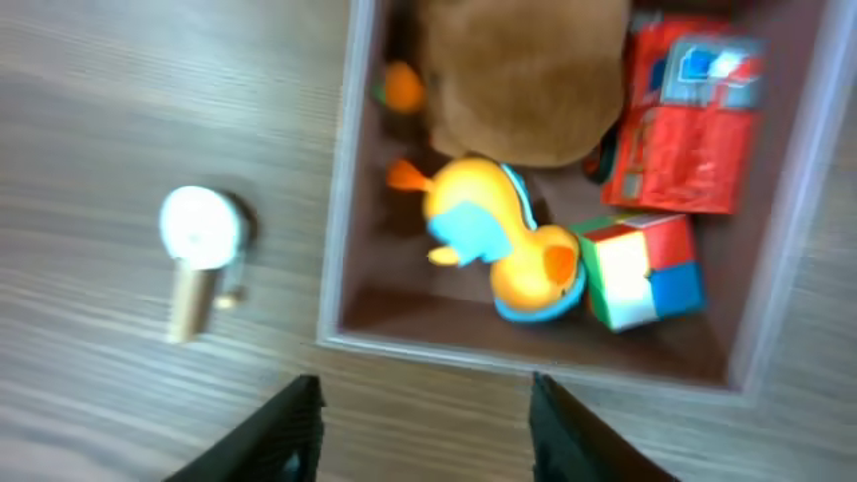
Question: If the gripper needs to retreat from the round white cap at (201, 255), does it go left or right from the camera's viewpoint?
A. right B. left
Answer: A

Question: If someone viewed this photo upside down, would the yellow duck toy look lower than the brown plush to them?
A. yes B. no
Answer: B

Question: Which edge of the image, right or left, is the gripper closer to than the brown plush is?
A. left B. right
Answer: A

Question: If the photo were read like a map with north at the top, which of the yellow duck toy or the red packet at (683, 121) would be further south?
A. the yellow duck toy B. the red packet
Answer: A

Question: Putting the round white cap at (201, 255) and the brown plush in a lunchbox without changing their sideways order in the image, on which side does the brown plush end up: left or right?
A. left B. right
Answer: B

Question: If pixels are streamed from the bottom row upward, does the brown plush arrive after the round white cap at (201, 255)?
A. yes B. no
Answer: A

